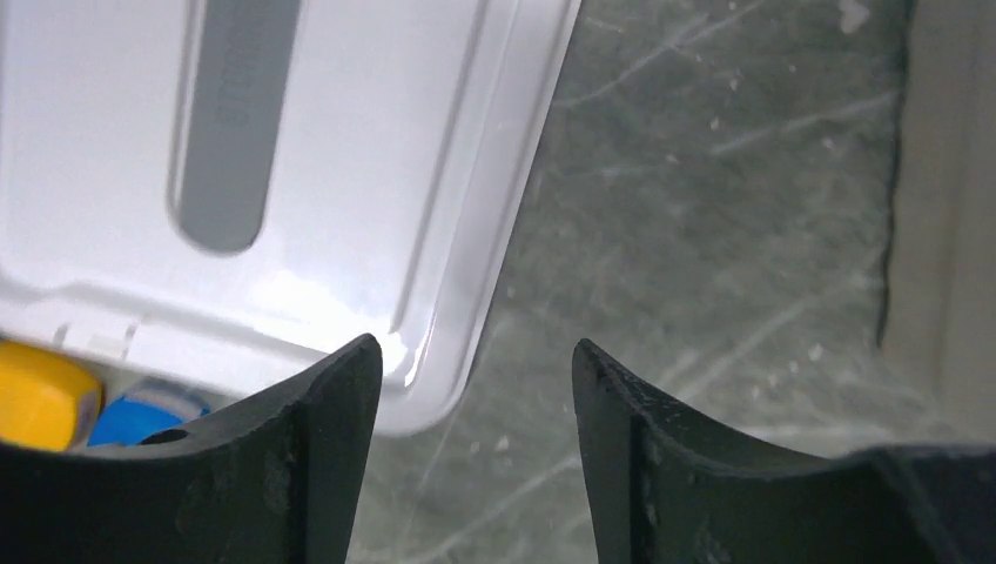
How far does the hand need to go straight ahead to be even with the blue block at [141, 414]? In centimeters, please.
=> 0.8 cm.
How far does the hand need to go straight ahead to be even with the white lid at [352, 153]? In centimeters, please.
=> 7.2 cm.
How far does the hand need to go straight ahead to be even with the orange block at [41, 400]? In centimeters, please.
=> 1.1 cm.
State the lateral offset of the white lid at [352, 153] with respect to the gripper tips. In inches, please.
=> 1.8 in to the left.
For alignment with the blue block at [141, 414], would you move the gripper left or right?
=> Left.
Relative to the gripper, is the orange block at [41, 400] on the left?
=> Yes.
